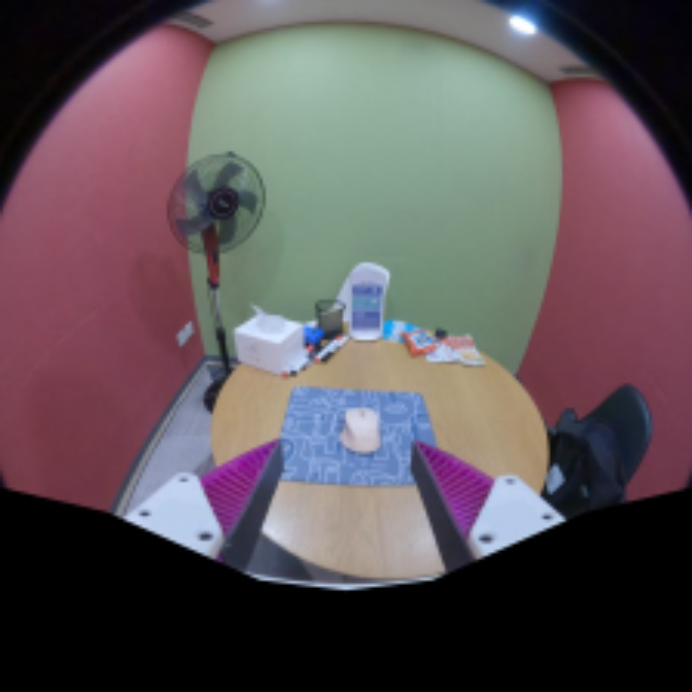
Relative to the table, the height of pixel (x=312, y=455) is 0 millimetres.
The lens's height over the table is 402 millimetres.
